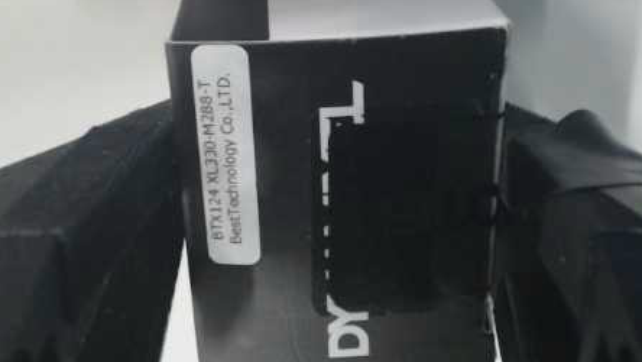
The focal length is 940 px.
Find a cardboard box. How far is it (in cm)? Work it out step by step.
Location: (337, 71)
Opposite edges: (181, 173), (497, 157)
Size in the image = √((497 − 181)² + (173 − 157)²) = 316 px
Actual size ≈ 4.2 cm
Depth = focal length × actual size / size in the image = 940 × 4.2 / 316 = 12.5 cm
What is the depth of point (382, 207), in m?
0.123
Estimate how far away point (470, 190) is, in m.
0.122
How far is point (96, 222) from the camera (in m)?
0.103
